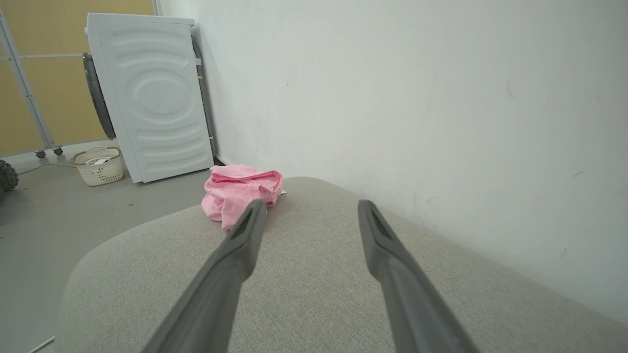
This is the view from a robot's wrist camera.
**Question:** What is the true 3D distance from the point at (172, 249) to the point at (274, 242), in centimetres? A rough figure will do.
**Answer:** Around 16 centimetres.

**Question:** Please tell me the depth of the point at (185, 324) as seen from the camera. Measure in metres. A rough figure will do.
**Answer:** Around 0.06 metres.

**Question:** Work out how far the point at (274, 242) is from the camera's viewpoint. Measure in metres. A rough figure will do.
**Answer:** Around 0.36 metres.

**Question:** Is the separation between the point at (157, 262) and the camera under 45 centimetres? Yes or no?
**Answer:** Yes.

